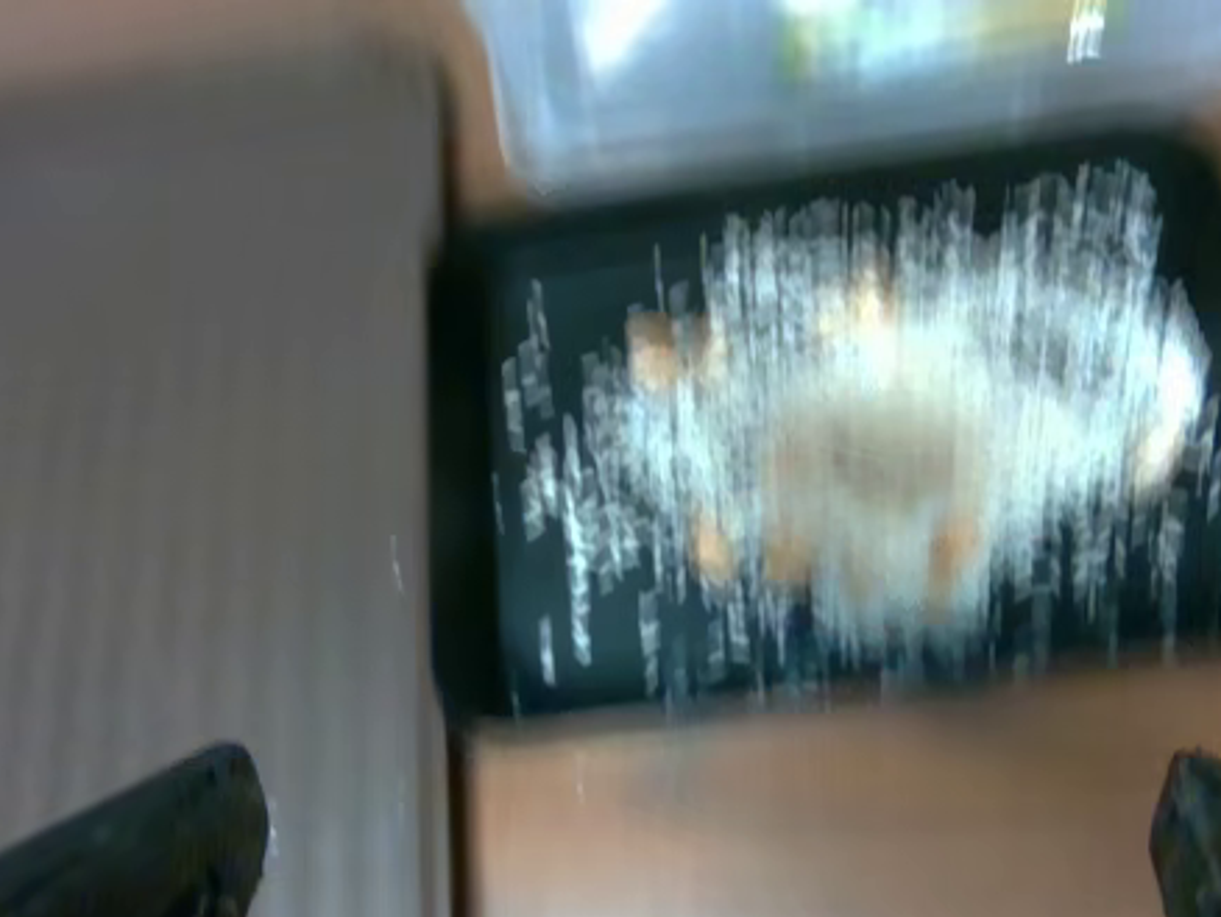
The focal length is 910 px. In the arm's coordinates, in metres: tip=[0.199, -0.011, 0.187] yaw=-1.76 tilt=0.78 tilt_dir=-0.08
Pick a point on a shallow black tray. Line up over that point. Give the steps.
Shallow black tray: at (578, 252)
Where the gripper would land: (764, 825)
Error right in the picture ≈ -0.068 m
Error up in the picture ≈ 0.208 m
Picture right, in the arm's axes = (cos(yaw), sin(yaw)) = (cos(-1.76), sin(-1.76)) = (-0.188, -0.982)
Picture up, in the arm's axes = (-sin(yaw), cos(yaw)) = (0.982, -0.188)
Move = error right × picture right + error up × picture up = -0.068 × (-0.188, -0.982) + 0.208 × (0.982, -0.188) = (0.217, 0.028) m
Target = tip + move = (0.199, -0.011) + (0.217, 0.028) = (0.416, 0.017) m
Distance to move = √(0.217² + 0.028²) = 0.219 m
Lined up before moving (within 0.02 m)? 0.219 ≥ 0.02, so no
